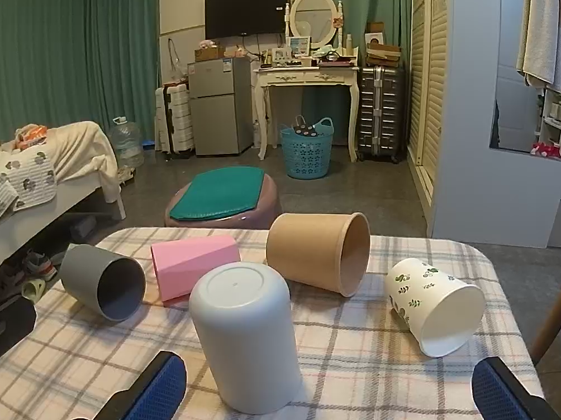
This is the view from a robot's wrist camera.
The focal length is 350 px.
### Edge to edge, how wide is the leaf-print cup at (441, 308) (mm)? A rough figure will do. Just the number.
59

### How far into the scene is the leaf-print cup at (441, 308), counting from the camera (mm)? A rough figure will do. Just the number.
261

